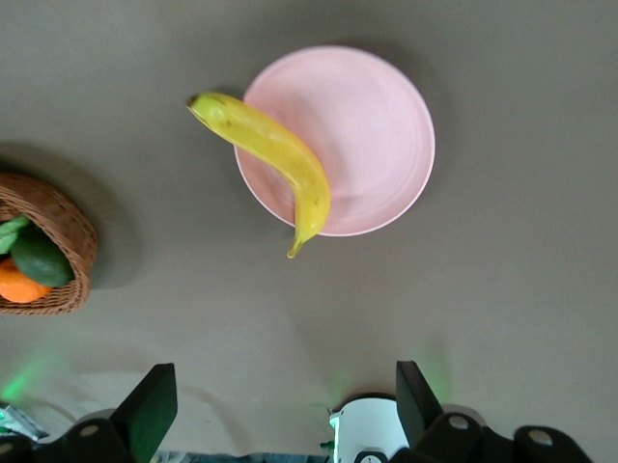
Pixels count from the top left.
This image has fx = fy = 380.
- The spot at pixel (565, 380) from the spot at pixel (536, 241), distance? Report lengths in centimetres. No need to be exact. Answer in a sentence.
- That's roughly 27 centimetres.
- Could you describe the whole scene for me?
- A yellow banana lies across the edge of a round pink plate on a plain grey surface. At the left is a brown wicker basket holding a dark green item and an orange one. Black gripper parts and a white object show along the bottom.
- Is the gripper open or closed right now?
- The gripper is open, with its two black fingers spread apart.
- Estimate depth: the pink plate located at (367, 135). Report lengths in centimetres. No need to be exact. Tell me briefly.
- About 37 centimetres.
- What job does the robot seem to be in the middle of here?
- Moving fruit and tableware around
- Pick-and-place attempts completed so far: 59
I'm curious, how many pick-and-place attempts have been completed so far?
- So far, 59 pick-and-place attempts have been completed.
